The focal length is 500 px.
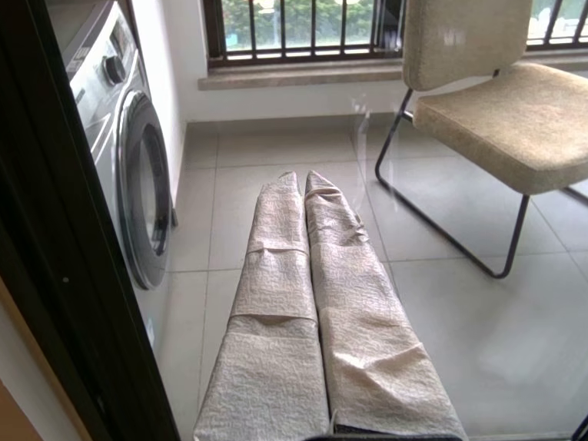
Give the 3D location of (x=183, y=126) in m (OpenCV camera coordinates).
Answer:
(-0.474, -0.399, 2.117)

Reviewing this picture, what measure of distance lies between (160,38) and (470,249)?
1.287 m

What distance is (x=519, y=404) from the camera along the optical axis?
1324 millimetres

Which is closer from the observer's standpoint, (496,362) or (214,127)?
(496,362)

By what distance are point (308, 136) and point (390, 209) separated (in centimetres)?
53.6

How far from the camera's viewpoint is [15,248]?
54.8 centimetres

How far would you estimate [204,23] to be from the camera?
2.023m

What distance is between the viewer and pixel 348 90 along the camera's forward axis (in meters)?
2.160

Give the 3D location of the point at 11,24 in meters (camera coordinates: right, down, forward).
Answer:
(-0.254, -0.176, 0.433)

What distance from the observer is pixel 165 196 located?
4.577 feet

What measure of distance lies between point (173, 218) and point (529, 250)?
47.97 inches

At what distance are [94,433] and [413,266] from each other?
44.39 inches

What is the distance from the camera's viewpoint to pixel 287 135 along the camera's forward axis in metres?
2.176

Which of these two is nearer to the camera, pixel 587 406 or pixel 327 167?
pixel 587 406

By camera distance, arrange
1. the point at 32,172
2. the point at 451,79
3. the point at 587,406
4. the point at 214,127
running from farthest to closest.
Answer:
the point at 214,127 > the point at 451,79 > the point at 587,406 > the point at 32,172

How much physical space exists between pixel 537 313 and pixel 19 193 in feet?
4.767

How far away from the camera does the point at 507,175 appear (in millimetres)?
1410

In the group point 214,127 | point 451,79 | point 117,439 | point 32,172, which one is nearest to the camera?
point 32,172

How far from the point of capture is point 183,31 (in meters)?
1.955

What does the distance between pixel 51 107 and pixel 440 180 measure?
1.685 m

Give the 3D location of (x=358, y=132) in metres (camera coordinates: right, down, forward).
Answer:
(0.275, -0.377, 2.189)

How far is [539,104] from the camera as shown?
166.1cm
